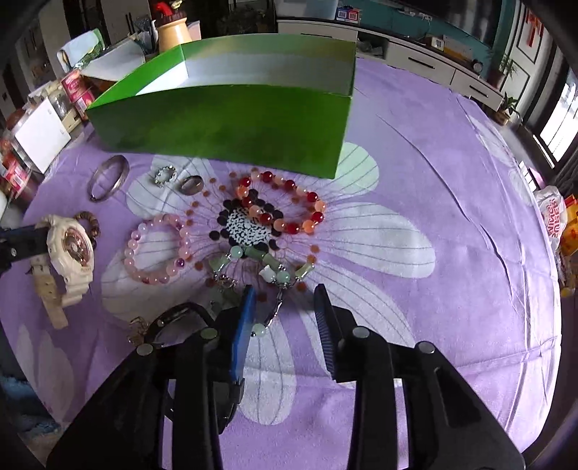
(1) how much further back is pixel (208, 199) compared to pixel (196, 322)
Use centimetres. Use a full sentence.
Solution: Pixel (208, 199) is more remote from the camera than pixel (196, 322) by 4.4 cm.
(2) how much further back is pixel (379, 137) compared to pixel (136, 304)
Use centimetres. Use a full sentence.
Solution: Pixel (379, 137) is more remote from the camera than pixel (136, 304) by 8.0 cm.
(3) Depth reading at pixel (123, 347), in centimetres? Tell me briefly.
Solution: The distance between the lens and pixel (123, 347) is 10.8 cm.
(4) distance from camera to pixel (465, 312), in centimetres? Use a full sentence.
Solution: From the viewpoint of this photo, pixel (465, 312) is 11.8 cm away.
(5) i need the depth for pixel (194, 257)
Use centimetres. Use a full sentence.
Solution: As far as I can tell, pixel (194, 257) is 14.2 cm from the camera.
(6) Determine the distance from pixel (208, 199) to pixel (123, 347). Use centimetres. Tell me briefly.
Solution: The 3D distance between pixel (208, 199) and pixel (123, 347) comes to 13.1 cm.
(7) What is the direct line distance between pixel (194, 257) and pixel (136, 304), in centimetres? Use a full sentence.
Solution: The segment joining pixel (194, 257) and pixel (136, 304) has a length of 5.7 cm.
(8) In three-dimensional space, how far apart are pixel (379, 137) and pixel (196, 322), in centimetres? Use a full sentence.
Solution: A straight line from pixel (379, 137) to pixel (196, 322) would be 23.4 cm long.
